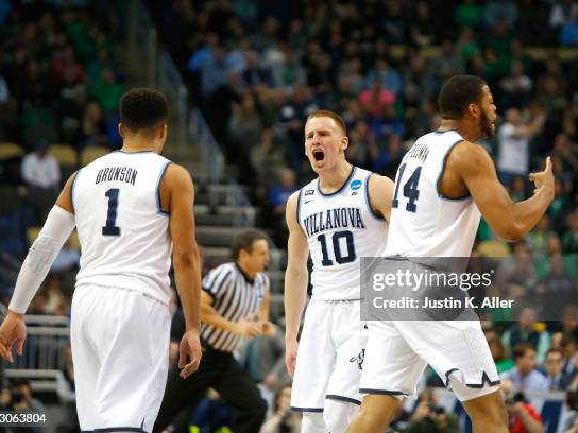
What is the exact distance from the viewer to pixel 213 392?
13767mm

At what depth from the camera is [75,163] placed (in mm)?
20318

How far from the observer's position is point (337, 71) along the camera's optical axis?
22664mm

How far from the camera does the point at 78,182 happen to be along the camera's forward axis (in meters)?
7.58

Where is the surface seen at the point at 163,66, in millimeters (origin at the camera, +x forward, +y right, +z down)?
(23025, -2342, -2796)

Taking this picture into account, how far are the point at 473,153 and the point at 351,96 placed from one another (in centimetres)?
1466

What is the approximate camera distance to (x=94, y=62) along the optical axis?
22.5 m

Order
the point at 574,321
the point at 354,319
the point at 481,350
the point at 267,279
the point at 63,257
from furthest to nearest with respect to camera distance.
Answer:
the point at 63,257, the point at 574,321, the point at 267,279, the point at 354,319, the point at 481,350

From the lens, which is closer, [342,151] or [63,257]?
[342,151]

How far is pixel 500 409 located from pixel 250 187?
13573 mm

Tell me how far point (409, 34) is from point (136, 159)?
1704 centimetres

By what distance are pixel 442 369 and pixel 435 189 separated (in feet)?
3.54

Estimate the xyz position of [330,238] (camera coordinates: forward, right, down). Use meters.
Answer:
(8.82, 0.30, 0.16)

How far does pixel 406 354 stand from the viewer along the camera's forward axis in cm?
750

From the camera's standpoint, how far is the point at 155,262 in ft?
24.3

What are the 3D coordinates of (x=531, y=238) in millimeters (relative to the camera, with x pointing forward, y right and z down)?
(18167, 3574, 321)

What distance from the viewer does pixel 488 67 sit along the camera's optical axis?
886 inches

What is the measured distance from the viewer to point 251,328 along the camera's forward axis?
10785 millimetres

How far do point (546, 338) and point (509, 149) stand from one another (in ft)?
20.7

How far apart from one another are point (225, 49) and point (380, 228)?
14.6 meters

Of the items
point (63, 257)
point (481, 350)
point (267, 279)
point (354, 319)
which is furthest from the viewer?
point (63, 257)

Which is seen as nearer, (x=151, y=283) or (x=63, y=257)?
(x=151, y=283)

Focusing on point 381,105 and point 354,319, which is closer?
point 354,319
